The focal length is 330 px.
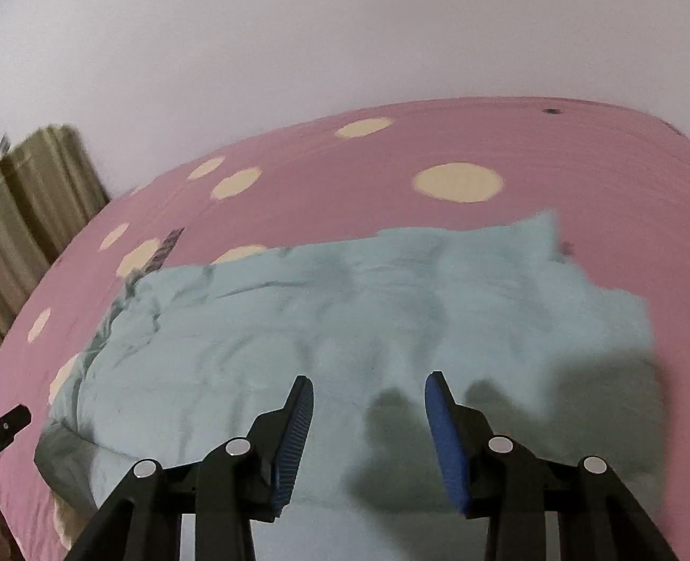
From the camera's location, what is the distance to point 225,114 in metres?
0.806

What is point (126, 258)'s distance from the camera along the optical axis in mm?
546

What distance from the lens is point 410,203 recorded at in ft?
1.238

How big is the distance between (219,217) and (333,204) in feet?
0.691

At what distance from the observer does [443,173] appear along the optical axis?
41.3 centimetres

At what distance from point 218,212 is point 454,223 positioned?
0.391 m

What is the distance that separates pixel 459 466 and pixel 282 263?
225 millimetres

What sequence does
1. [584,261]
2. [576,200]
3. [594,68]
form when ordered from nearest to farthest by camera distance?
[584,261], [576,200], [594,68]

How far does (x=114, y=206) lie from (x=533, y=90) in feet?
4.361

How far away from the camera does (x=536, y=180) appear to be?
1.145ft

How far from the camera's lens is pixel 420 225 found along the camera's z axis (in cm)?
34.1

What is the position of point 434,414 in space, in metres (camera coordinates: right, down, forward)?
(0.029, 0.044, 0.100)

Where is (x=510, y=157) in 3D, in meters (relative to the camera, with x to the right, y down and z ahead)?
(0.230, -0.178, 0.405)

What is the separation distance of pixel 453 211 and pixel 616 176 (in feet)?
0.839

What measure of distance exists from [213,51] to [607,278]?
3.136 ft

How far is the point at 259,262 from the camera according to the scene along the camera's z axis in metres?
0.282

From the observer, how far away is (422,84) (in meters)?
0.665

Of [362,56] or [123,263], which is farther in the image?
[362,56]

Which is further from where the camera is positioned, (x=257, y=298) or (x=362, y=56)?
(x=362, y=56)

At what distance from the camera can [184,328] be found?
10.00 inches

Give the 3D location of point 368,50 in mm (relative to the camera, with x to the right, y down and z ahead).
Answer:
(44, -536, 631)

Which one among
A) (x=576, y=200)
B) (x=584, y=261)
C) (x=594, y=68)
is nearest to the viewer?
(x=584, y=261)

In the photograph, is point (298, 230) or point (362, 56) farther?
point (362, 56)
